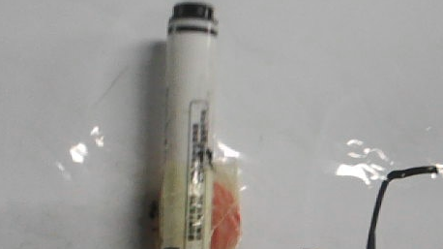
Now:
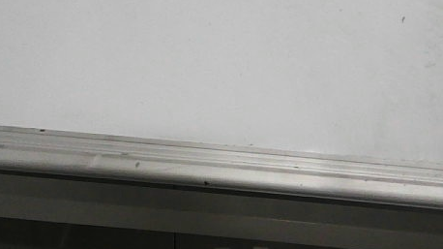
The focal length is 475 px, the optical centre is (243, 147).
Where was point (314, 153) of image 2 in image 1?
out of view
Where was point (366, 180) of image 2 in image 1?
out of view
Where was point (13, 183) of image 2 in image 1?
out of view
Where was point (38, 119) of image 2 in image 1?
out of view
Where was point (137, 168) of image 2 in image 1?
out of view
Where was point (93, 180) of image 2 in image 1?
out of view
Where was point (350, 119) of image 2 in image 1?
out of view
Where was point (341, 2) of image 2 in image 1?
out of view
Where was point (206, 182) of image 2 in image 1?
out of view
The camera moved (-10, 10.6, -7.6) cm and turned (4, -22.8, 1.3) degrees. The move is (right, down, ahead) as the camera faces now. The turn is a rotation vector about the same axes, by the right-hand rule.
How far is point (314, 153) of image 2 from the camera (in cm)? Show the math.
In image 1: out of view, so can't triangulate
Depth ≈ 22.7 cm
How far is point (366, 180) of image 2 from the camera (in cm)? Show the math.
In image 1: out of view, so can't triangulate
Depth ≈ 22.5 cm
